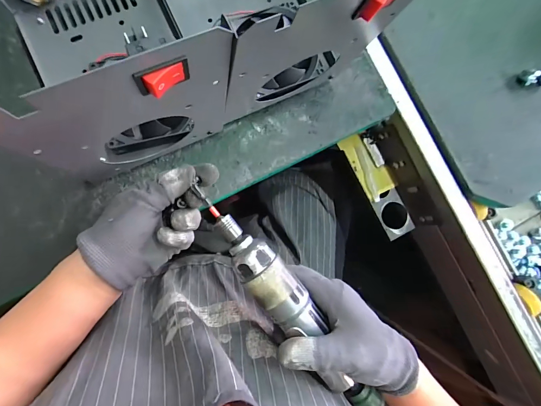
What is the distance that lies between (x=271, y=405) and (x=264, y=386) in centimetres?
1.6

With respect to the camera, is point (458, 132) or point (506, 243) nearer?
point (458, 132)

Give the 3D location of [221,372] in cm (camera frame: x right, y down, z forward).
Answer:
(-3.4, 11.4, 20.8)

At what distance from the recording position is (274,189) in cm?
58.5

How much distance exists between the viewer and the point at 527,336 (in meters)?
0.397

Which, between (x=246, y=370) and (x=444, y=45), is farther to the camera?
(x=444, y=45)

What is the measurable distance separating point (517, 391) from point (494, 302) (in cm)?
15.0

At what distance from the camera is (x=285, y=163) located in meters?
0.374

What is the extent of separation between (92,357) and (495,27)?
0.610 m

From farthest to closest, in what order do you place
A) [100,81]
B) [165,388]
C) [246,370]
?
[246,370] → [165,388] → [100,81]

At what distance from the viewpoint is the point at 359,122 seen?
1.272 ft

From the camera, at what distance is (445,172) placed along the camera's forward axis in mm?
400

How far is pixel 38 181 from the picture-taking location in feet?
1.051

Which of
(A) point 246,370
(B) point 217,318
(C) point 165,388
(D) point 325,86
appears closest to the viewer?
(C) point 165,388

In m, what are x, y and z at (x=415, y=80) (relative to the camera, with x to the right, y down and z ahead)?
(0.195, -0.168, 0.443)

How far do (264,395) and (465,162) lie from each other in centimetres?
34.5

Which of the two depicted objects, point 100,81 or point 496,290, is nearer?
point 100,81

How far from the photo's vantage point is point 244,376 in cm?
26.9

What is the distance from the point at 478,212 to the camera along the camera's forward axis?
425mm

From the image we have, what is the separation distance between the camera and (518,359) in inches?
16.66

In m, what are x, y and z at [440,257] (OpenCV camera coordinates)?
(0.241, 0.078, 0.466)

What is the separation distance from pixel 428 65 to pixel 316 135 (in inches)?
7.93

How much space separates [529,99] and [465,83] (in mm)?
76
